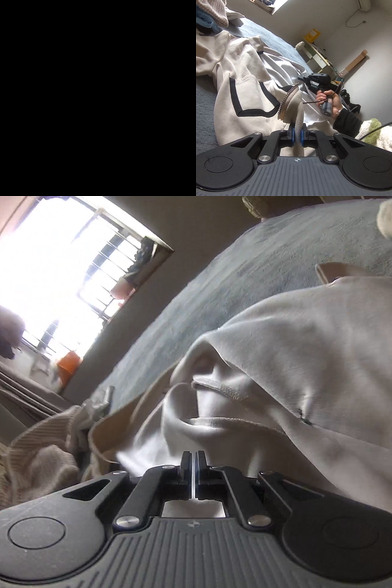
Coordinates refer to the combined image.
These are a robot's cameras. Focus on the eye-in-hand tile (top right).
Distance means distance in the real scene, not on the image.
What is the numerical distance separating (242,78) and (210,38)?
0.634 ft

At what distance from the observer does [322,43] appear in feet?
6.831

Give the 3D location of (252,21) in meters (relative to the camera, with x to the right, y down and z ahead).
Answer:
(-0.370, -0.659, 0.768)

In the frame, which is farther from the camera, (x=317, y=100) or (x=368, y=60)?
(x=368, y=60)

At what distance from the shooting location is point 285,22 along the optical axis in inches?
59.52

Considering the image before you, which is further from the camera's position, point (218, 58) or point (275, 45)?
point (275, 45)

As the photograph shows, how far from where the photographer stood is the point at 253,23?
2.478ft

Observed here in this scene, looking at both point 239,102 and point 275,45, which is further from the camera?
point 275,45

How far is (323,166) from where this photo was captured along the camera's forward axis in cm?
5.3

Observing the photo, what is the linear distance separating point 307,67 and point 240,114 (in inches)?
37.04

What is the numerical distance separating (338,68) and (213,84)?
2.029m

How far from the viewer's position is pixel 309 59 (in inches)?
69.74

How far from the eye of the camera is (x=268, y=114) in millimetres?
269

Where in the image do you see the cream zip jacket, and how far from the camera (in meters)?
(240,84), 0.257 meters

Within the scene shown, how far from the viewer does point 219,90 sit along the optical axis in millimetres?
191

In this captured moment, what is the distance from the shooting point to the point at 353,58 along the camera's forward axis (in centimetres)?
175.1

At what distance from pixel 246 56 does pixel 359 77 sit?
1.863 meters

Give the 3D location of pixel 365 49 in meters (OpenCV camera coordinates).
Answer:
(1.290, -0.900, 1.618)
